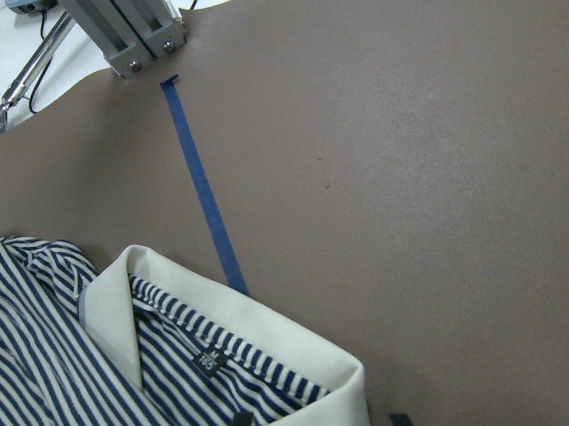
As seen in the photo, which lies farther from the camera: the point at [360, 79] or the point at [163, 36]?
the point at [163, 36]
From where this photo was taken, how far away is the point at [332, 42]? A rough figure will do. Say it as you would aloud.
thirty-one centimetres
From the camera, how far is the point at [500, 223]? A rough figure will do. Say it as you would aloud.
twenty-one centimetres
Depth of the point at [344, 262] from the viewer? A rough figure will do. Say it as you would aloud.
twenty-three centimetres
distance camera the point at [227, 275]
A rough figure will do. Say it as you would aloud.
twenty-five centimetres
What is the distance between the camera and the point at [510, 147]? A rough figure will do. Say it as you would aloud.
twenty-three centimetres
